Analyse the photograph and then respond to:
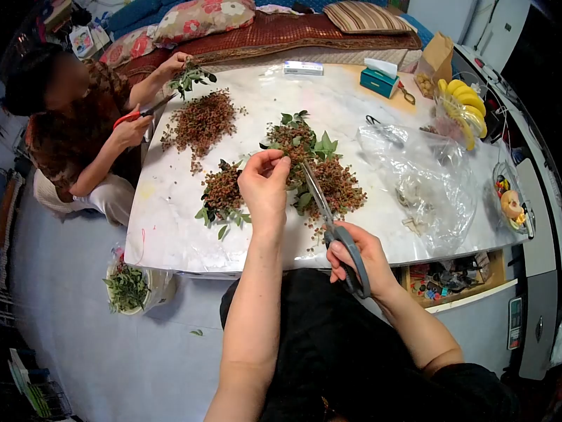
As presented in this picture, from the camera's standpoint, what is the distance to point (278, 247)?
29.8 cm

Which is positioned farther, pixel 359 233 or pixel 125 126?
pixel 125 126

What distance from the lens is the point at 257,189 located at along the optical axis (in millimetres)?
288

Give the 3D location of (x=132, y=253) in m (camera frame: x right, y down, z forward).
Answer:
(-0.388, 0.105, 0.458)

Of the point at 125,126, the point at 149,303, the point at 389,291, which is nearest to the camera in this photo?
the point at 389,291

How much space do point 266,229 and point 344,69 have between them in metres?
0.73

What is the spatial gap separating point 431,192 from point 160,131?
79.9 cm

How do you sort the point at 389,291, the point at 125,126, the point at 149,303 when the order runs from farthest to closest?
1. the point at 149,303
2. the point at 125,126
3. the point at 389,291

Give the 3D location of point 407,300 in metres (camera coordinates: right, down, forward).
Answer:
(0.183, 0.129, 0.255)

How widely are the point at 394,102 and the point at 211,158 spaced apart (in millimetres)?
606

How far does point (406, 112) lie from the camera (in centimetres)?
57.2

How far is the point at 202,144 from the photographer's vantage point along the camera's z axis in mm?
539

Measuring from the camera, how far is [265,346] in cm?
27.0

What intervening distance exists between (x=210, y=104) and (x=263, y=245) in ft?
1.58

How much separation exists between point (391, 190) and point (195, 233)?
47.2 centimetres

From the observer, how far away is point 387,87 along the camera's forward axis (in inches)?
22.03

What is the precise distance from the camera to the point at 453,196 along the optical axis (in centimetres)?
34.4

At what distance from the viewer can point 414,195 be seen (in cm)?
42.7

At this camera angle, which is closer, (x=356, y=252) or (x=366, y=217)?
(x=356, y=252)

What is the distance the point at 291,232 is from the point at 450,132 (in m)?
0.54

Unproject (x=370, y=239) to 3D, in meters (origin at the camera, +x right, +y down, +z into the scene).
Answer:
(0.126, 0.040, 0.284)

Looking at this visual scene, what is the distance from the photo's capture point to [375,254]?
10.77 inches

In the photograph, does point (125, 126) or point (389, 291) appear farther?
point (125, 126)
